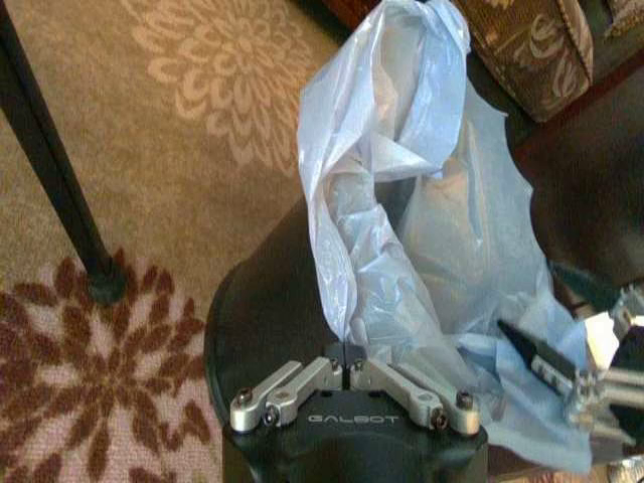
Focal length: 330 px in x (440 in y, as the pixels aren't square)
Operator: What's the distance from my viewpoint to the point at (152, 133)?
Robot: about 44.7 cm
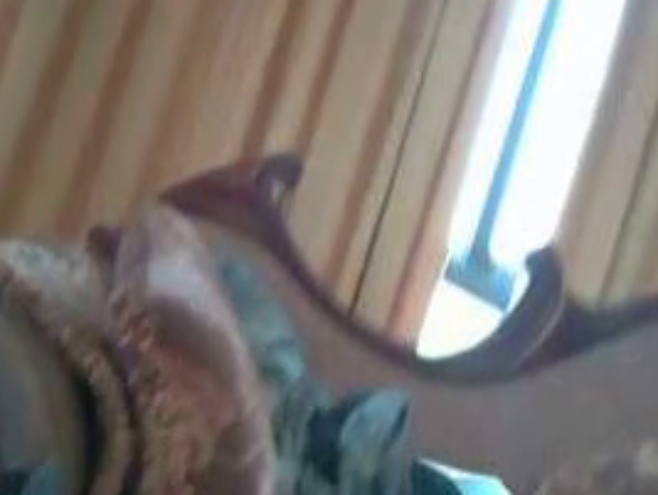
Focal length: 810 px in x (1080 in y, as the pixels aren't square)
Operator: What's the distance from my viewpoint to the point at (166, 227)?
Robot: about 130.6 cm
